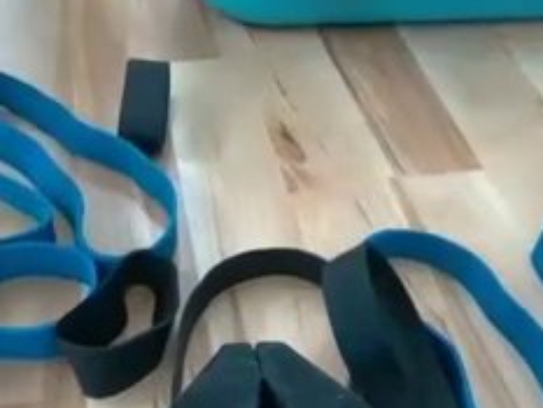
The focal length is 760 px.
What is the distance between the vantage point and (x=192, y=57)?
1.288 ft

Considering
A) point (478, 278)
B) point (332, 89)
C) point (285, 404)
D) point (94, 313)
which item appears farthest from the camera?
point (332, 89)

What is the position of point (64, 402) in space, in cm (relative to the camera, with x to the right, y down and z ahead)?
(-6.8, 6.5, 23.8)

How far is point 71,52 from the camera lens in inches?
15.36

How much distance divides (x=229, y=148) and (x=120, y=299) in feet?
0.352

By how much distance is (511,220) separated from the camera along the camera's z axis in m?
0.318

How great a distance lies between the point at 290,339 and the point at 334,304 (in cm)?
3.5

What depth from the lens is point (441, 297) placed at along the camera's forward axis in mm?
284

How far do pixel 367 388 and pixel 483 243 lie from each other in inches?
3.91

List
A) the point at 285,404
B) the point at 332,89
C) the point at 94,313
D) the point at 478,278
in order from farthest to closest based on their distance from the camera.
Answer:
1. the point at 332,89
2. the point at 478,278
3. the point at 94,313
4. the point at 285,404

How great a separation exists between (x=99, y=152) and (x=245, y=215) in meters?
0.070

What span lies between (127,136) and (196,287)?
9.1cm

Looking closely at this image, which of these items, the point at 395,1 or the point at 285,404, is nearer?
the point at 285,404

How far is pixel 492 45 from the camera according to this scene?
417 millimetres

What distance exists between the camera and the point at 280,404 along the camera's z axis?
8.5 cm

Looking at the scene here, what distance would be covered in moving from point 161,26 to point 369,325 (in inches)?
9.64

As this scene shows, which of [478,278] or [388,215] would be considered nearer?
[478,278]

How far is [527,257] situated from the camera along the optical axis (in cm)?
30.3

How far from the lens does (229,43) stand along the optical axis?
0.404 m

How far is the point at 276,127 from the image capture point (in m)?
0.353

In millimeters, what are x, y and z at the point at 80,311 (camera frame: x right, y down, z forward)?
(-64, 36, 245)

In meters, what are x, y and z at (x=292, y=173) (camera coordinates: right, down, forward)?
(0.008, -0.013, 0.330)

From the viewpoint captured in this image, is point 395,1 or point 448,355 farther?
point 395,1
